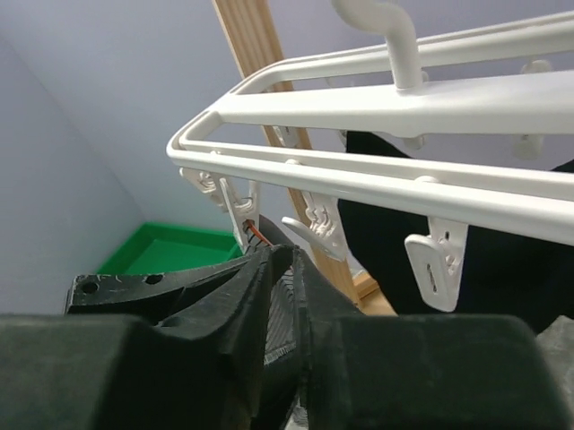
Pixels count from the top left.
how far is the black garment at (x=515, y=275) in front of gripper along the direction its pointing About 5.7 centimetres
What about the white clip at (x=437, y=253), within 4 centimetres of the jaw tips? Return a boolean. False
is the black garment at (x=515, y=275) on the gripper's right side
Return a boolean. True
